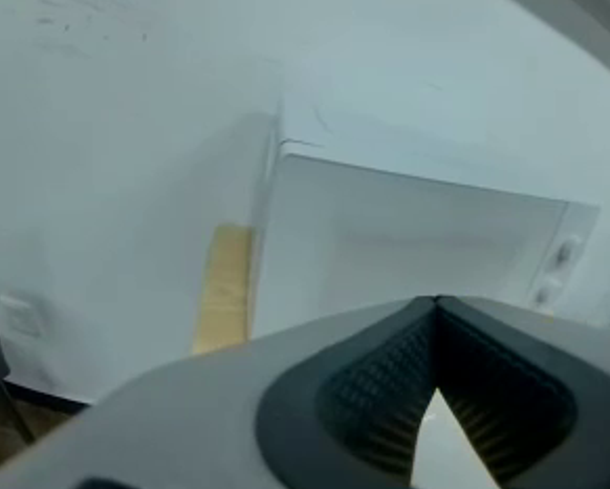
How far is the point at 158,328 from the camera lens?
2.443 ft

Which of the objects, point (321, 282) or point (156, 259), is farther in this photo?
point (156, 259)

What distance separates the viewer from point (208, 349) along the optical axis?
0.395 meters

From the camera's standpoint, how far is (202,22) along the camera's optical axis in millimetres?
444

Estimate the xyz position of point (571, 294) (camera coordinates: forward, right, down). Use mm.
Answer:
(995, 1008, 275)

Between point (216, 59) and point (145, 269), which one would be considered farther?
point (145, 269)

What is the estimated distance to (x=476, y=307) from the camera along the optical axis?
0.097m

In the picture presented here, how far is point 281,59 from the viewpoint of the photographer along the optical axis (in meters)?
0.483

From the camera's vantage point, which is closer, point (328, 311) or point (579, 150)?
point (328, 311)

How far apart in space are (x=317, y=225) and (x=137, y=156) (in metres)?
0.429

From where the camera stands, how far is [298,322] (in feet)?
1.115

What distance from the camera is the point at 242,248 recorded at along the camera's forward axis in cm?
55.8

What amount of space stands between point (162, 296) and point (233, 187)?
0.289 metres

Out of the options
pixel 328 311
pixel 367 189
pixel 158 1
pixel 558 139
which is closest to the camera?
pixel 367 189

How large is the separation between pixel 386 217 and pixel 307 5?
0.402 metres

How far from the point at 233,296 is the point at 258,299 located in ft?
0.533

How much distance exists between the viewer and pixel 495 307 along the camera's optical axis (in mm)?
94

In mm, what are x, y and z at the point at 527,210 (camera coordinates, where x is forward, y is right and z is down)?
(307, 252, -27)

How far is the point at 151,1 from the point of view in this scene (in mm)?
420

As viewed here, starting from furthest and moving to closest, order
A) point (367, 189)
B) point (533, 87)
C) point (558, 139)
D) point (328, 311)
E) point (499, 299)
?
point (558, 139) > point (533, 87) > point (499, 299) > point (328, 311) > point (367, 189)

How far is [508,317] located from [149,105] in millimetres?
585

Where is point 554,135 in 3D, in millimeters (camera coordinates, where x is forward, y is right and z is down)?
(610, 634, -256)

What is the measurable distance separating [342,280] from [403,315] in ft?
0.708
